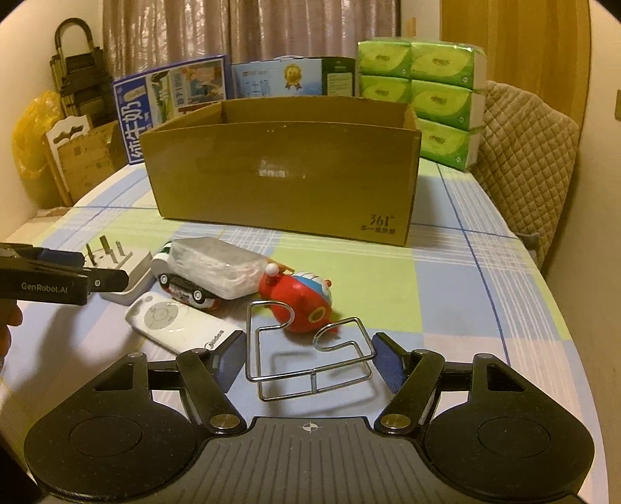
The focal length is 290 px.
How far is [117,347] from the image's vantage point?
20.4 centimetres

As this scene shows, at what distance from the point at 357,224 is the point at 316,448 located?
270 millimetres

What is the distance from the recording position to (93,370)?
0.599ft

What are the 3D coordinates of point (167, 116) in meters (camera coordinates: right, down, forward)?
(-0.321, -0.345, 0.534)

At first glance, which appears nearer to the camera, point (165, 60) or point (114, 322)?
point (114, 322)

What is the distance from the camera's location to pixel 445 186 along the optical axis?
0.43 m

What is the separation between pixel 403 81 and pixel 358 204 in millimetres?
376

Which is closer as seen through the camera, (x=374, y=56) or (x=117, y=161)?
(x=374, y=56)

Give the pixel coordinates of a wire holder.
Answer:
(314, 372)

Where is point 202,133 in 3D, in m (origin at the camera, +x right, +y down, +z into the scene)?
(-0.114, -0.144, 0.273)

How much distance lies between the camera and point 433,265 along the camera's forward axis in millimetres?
279

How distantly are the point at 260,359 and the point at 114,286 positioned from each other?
0.13 m

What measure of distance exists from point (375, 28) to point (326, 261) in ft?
4.78

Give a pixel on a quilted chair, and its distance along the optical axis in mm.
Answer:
[524, 155], 558 mm

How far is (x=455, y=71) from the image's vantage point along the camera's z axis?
0.38m

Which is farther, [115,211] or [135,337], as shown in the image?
[115,211]

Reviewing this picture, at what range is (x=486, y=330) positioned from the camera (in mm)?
208

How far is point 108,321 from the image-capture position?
22.5cm

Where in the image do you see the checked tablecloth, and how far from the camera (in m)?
[466, 295], 0.243 m

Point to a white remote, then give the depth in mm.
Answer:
[179,324], 206 mm

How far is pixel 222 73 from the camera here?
0.49 meters
